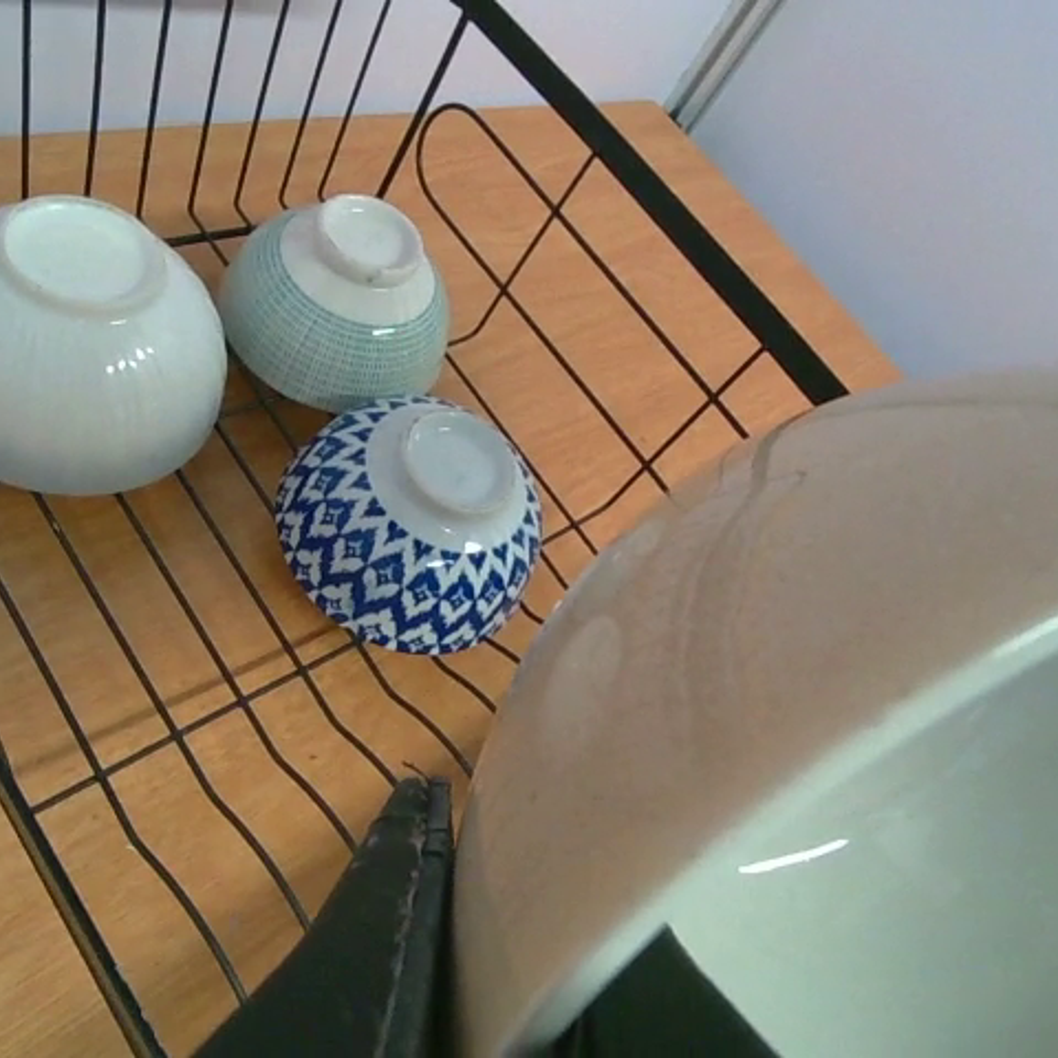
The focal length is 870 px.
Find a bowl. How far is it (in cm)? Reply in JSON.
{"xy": [60, 340], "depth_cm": 28.6}
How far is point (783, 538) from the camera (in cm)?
6.2
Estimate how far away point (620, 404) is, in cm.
52.5
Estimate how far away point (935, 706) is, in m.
0.046
